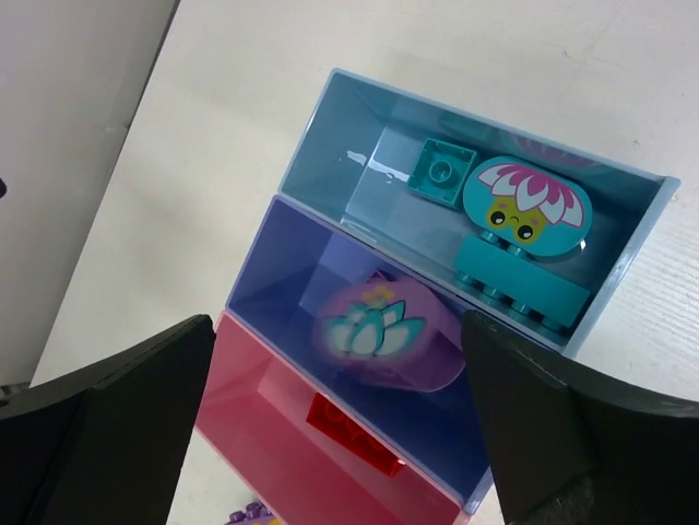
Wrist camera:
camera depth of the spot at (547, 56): 24.3 cm
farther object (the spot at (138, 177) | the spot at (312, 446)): the spot at (138, 177)
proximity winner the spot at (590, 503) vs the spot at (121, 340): the spot at (590, 503)
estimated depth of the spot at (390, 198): 28.1 cm
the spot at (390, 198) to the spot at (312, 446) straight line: 17.3 cm
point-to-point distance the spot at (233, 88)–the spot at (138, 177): 14.1 cm
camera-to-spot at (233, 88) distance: 37.0 cm
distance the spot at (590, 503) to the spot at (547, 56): 24.5 cm
